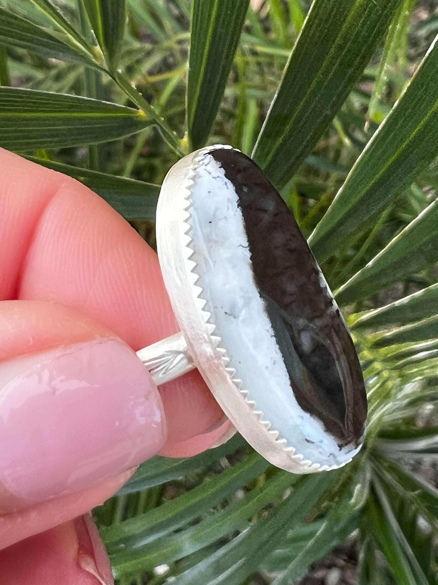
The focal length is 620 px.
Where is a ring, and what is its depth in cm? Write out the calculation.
Position in the image: (256, 313)
Opposite edges: (186, 157), (324, 470)
Span in the image = √((324 - 186)² + (470 - 157)²) = 342 px
True span ≈ 3.0 cm
Distance = focal length · true span / span in the image = 620 · 3.0 / 342 = 5.4 cm
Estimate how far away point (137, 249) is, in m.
0.077
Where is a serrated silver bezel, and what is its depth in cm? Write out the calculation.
Position in the image: (203, 322)
Opposite edges: (163, 182), (275, 465)
Span in the image = √((275 - 163)² + (465 - 182)²) = 304 px
True span ≈ 2.6 cm
Distance = focal length · true span / span in the image = 620 · 2.6 / 304 = 5.3 cm
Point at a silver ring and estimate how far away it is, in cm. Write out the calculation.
Position in the image: (207, 332)
Opposite edges: (165, 178), (301, 473)
Span in the image = √((301 - 165)² + (473 - 178)²) = 325 px
True span ≈ 2.8 cm
Distance = focal length · true span / span in the image = 620 · 2.8 / 325 = 5.3 cm
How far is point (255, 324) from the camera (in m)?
0.052
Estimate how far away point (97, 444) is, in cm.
5.3
